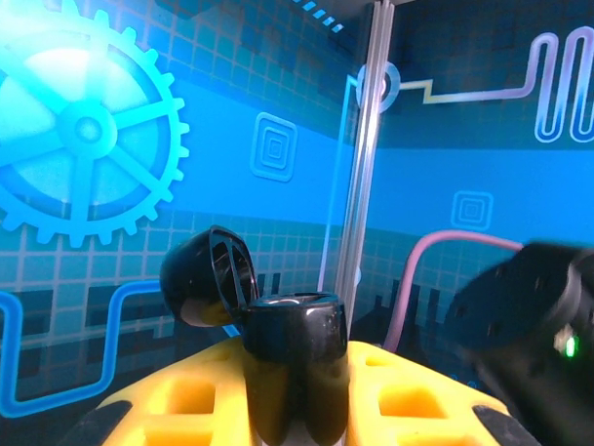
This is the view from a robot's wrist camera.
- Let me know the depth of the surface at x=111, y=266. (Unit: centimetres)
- ~50.7 cm
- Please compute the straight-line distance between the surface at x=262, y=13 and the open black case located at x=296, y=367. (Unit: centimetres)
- ~70.5 cm
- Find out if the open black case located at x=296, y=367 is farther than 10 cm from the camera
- nope
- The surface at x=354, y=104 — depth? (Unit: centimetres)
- ~89.1 cm
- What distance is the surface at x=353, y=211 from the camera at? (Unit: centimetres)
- ~90.5 cm
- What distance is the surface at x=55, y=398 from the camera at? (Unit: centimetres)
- ~46.9 cm
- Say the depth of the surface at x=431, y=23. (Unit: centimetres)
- ~83.5 cm
